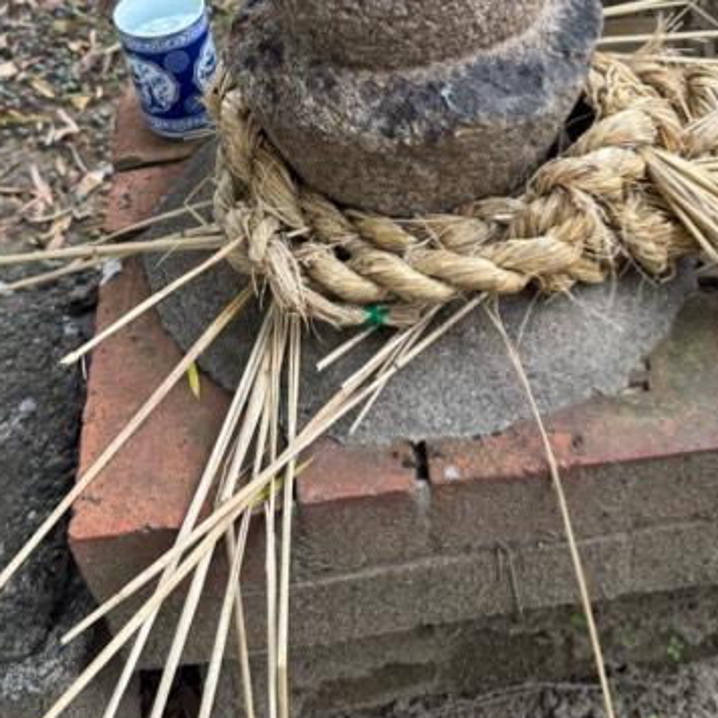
Given the blue and white ceramic cup and the braided straw rope, return the one closer to the camera. -> braided straw rope
How much distance lies between the braided straw rope seen at (495,230) and the blue and white ceramic cup seen at (168,55), point to point (cm)? Number only. -> 30.0
